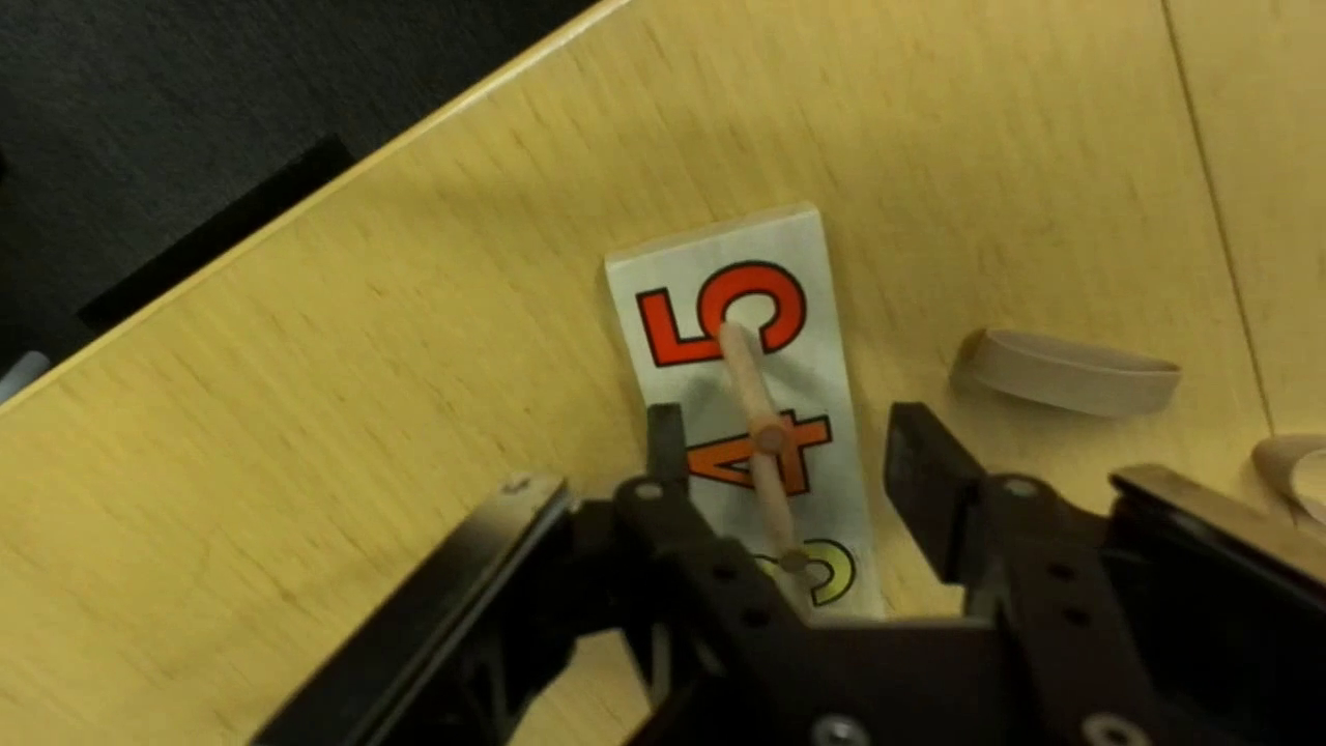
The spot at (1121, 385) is 0.6 in above the table.
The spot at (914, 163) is 0.0 in above the table.
